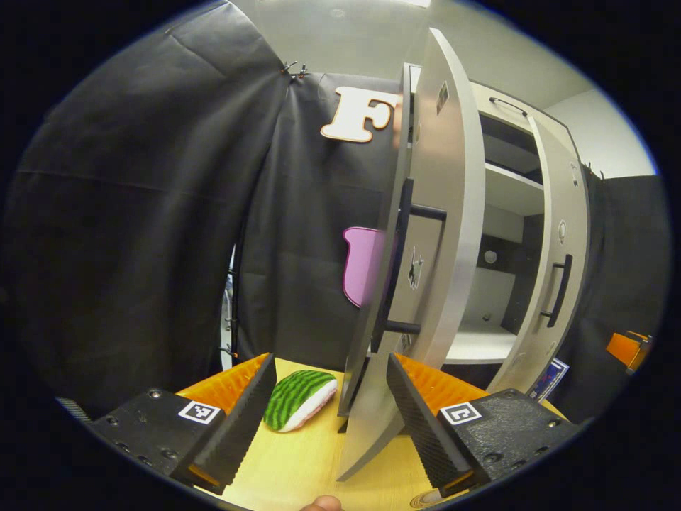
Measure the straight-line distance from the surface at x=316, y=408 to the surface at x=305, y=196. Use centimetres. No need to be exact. 71 centimetres
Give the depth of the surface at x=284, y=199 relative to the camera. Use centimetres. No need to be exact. 72 centimetres
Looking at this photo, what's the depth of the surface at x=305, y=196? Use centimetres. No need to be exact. 72 centimetres
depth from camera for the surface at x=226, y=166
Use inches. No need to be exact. 21 inches
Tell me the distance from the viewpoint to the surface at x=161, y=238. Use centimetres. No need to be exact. 38 centimetres
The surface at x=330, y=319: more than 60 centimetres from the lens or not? yes
